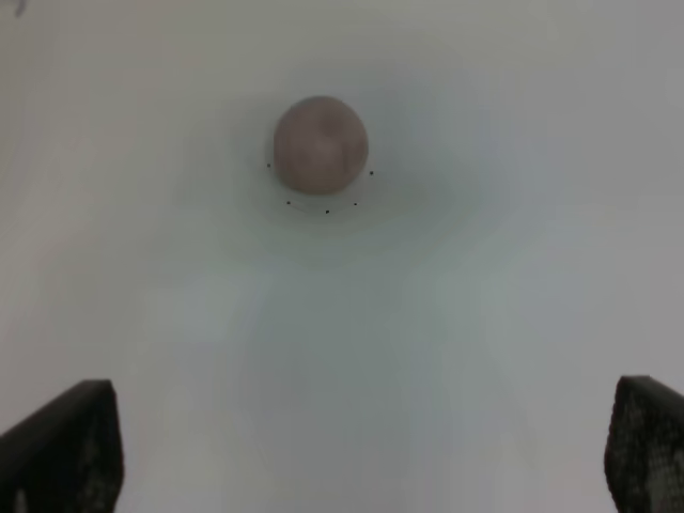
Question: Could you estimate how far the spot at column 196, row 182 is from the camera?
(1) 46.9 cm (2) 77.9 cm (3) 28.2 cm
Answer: (1)

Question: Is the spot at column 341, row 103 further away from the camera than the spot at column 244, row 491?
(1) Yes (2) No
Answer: (1)

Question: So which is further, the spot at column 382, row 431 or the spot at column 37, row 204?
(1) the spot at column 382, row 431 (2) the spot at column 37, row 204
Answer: (2)

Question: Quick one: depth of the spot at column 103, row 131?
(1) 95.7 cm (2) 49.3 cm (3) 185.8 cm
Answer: (2)

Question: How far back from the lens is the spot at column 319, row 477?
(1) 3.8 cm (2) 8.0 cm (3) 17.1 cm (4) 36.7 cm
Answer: (4)

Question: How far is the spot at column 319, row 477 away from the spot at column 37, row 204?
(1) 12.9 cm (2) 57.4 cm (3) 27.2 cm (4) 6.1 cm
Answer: (3)

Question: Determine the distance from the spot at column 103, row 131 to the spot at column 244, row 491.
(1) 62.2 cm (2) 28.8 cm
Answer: (2)

